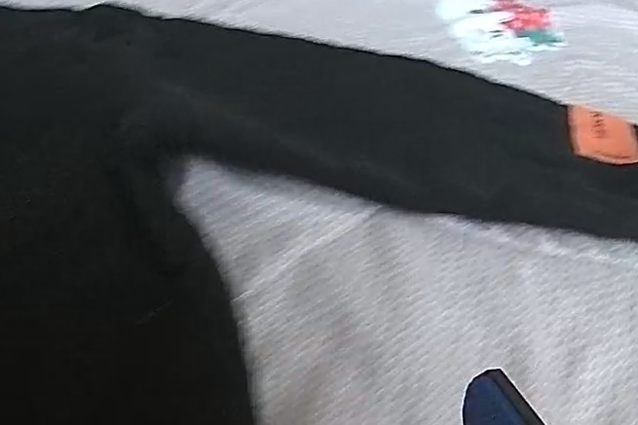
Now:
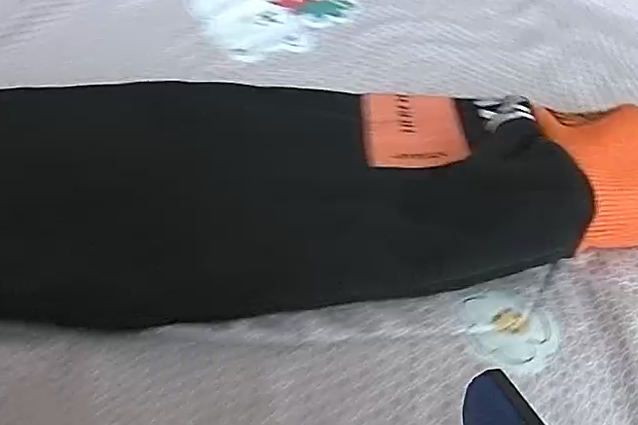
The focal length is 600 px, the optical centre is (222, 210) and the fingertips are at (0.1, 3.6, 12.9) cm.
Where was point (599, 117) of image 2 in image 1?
out of view
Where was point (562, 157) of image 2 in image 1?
out of view
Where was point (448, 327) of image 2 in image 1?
[631, 262]
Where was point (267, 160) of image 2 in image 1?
[503, 132]
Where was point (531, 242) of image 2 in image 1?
out of view
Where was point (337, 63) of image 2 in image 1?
[548, 79]
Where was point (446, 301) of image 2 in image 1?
[630, 246]
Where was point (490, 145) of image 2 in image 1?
out of view
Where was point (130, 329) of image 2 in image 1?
[419, 213]
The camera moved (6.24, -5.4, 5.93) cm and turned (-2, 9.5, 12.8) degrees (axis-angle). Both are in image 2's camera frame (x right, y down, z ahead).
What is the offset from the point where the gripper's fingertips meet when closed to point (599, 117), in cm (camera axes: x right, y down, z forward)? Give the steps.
In image 1: out of view, so can't triangulate
Depth by eye ≈ 20.4 cm
Right of the camera ≈ 15.1 cm
Down from the camera ≈ -3.8 cm
From the fingertips = (right, down, depth) - fingertips = (15.1, -3.8, 20.4) - (0.1, 3.6, 12.9) = (15.0, -7.4, 7.5) cm
Between the fingers? no
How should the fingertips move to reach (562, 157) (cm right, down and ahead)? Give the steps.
In image 1: out of view, so can't triangulate
Depth by eye ≈ 18.3 cm
Right of the camera ≈ 11.8 cm
Down from the camera ≈ -1.9 cm
From the fingertips = (right, down, depth) - fingertips = (11.8, -1.9, 18.3) - (0.1, 3.6, 12.9) = (11.7, -5.5, 5.4) cm
Between the fingers? no
